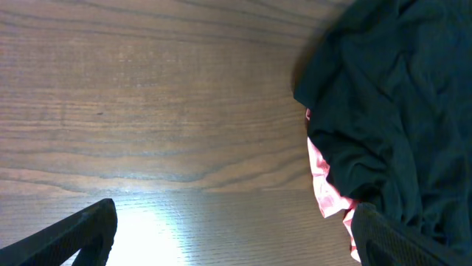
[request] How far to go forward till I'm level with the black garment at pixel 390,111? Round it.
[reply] 21 centimeters
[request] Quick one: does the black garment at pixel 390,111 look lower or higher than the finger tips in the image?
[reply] higher
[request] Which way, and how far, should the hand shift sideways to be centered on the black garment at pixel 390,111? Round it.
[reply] 19 centimeters to the right
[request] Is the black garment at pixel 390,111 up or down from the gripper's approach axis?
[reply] down
